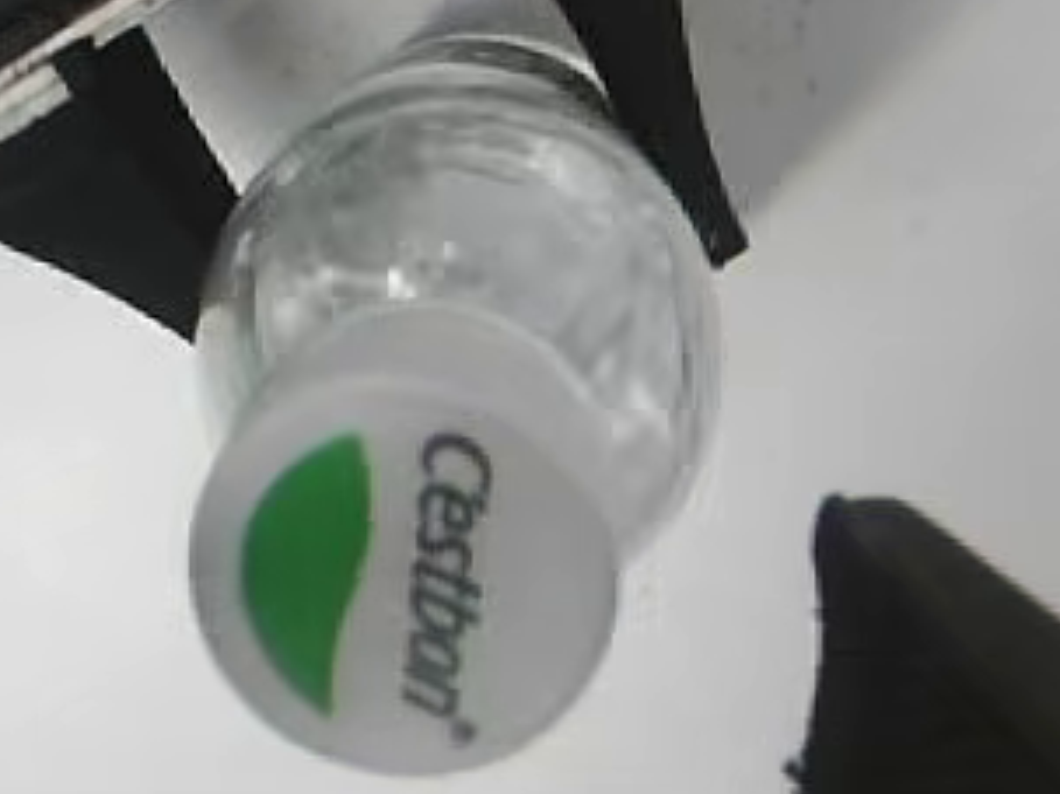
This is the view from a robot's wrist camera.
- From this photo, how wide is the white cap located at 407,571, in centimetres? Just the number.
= 2.9
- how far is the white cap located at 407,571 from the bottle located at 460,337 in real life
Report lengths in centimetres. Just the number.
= 1.9
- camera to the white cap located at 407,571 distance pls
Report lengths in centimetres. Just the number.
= 11.8
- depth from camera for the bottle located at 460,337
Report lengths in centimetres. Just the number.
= 12.7
